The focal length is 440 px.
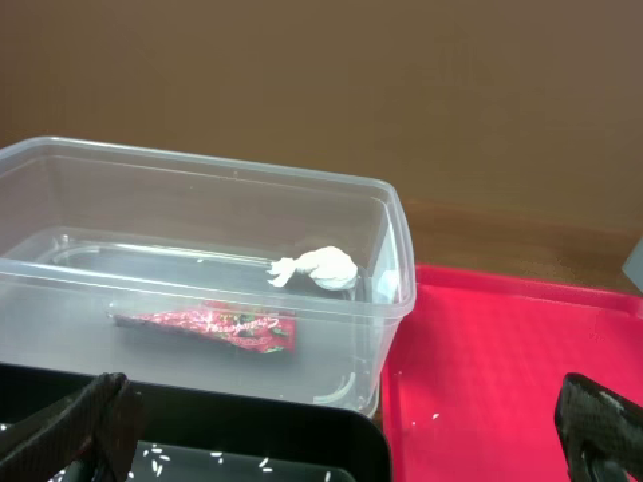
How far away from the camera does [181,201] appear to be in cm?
40.3

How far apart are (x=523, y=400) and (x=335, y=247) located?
209mm

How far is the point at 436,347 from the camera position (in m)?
0.357

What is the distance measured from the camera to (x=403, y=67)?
1.765 ft

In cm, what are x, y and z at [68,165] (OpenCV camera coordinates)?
(-21.7, -6.5, 38.7)

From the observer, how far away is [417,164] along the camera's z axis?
0.597 m

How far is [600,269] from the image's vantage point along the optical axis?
50.6cm

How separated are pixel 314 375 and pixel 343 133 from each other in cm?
36.2

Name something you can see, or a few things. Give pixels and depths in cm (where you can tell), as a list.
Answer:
- clear tub (189, 161)
- red wrapper (221, 326): 33.7 cm

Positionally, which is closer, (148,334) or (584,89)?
(148,334)

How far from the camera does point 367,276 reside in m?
0.406

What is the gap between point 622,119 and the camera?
547 millimetres

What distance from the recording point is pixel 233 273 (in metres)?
0.411

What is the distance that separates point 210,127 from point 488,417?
1.586 ft

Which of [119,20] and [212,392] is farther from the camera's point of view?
[119,20]

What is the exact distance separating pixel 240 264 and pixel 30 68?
1.331 ft

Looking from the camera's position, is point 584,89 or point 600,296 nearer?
point 600,296

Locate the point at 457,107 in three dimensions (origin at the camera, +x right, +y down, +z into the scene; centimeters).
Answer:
(17.8, -17.4, 55.6)
